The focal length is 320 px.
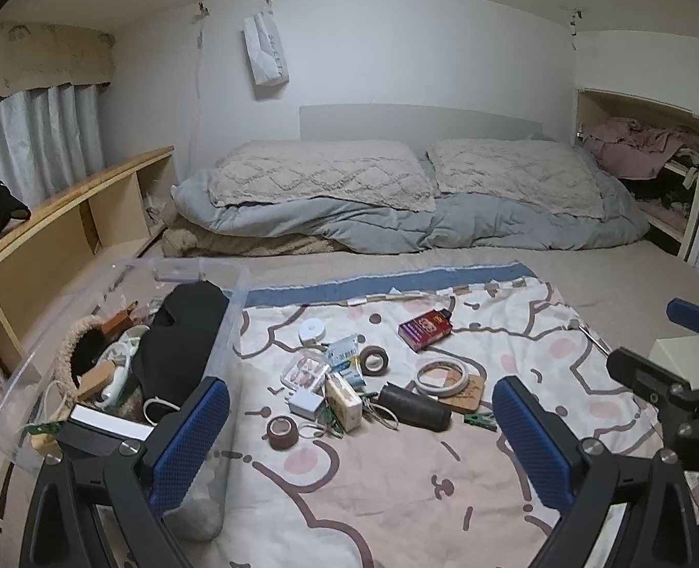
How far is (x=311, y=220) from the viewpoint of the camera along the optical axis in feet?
2.865

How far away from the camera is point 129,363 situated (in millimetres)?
270

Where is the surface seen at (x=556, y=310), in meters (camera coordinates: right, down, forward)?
(0.441, 0.054, 0.570)

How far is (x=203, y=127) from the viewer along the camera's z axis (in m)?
1.098

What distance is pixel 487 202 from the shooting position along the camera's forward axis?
0.910m

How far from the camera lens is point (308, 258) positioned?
0.889 meters

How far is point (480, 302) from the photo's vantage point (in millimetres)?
633

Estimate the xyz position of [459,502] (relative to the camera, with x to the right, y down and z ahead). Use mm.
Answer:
(131, 263, 298)

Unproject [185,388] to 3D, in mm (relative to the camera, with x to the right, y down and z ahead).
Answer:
(-167, 105, 278)

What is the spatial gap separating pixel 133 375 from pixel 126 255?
78.9 centimetres

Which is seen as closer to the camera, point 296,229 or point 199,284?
point 199,284

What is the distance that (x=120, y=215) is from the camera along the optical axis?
899 millimetres

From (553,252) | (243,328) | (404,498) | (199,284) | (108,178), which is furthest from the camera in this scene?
(553,252)

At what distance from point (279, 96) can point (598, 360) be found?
1.326 metres

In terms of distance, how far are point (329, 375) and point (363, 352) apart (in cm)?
7.7

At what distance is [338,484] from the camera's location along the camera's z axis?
0.337m

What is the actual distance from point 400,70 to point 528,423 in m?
1.357

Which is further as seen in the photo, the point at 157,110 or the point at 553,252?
the point at 157,110

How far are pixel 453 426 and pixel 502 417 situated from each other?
35.8 centimetres

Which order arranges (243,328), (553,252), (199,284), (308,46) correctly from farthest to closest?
(308,46) > (553,252) > (243,328) > (199,284)

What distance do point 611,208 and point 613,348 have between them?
0.721 meters

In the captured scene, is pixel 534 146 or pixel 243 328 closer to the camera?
pixel 243 328

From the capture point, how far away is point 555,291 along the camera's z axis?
0.627 metres
